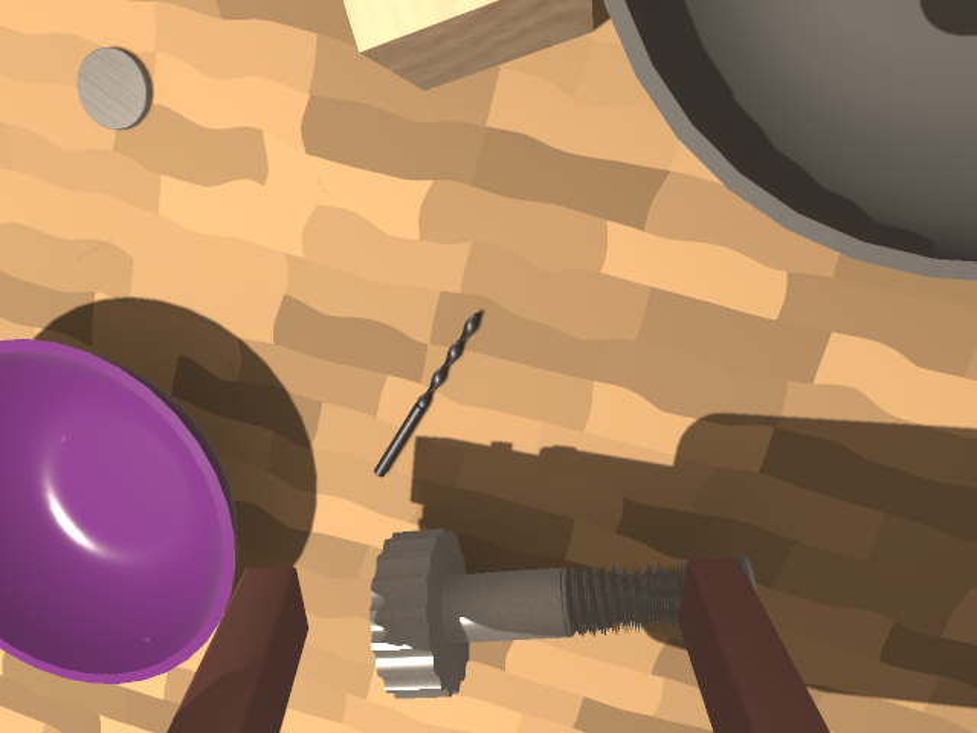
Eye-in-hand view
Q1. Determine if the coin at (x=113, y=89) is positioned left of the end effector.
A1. yes

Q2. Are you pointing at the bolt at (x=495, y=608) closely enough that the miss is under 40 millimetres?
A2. yes

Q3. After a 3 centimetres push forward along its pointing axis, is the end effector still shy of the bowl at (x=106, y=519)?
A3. yes

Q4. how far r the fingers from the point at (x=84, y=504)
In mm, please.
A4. I'd put it at 131 millimetres.

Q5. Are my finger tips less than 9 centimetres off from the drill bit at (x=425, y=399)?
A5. yes

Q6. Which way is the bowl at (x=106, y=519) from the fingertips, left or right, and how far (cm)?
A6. From here, 11.0 centimetres left.

